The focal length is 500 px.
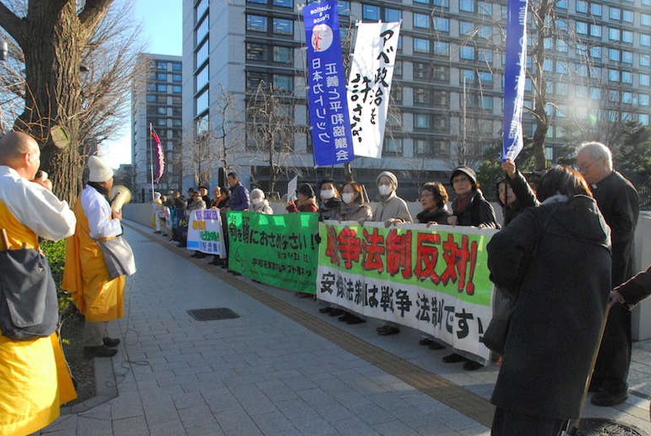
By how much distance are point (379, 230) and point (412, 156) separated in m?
50.7

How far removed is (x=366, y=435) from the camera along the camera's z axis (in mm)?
3513

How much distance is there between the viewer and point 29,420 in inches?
109

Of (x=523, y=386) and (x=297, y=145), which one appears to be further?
(x=297, y=145)

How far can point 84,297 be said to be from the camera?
525cm

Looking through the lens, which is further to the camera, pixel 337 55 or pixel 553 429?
pixel 337 55

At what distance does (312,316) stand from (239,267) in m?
4.01

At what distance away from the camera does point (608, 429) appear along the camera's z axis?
3.57 metres

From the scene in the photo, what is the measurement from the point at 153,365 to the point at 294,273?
376cm

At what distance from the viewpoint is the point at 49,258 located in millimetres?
6181

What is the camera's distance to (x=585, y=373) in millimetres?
2586

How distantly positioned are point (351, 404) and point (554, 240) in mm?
2255

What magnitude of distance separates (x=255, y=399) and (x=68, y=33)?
5936 mm

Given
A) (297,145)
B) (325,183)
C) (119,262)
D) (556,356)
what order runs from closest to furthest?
(556,356)
(119,262)
(325,183)
(297,145)

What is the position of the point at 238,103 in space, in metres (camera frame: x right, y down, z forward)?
(-7.84, -10.34, 44.96)

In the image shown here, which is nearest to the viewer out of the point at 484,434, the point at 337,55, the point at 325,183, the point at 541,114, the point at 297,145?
the point at 484,434

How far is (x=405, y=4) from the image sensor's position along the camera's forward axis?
55583mm

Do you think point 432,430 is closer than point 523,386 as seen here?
No

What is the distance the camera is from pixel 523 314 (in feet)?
8.59

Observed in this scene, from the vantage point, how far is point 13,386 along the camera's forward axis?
107 inches

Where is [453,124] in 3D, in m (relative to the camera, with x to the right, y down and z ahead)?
(12.33, -9.02, 48.09)

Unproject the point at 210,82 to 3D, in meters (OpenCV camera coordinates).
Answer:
(-12.56, -14.75, 54.21)

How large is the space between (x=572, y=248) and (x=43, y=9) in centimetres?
733
